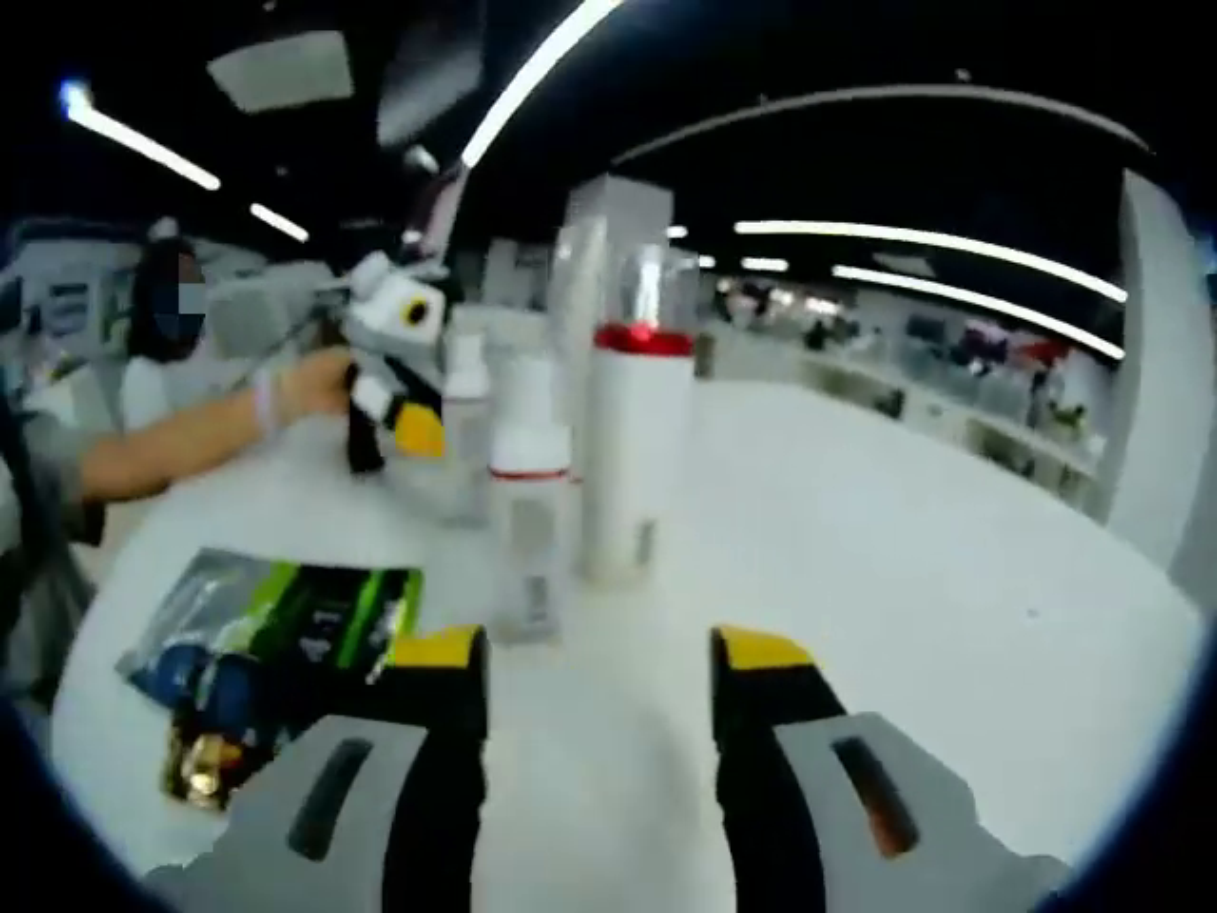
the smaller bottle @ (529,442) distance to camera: 13 cm.
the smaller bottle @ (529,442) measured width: 3 cm.
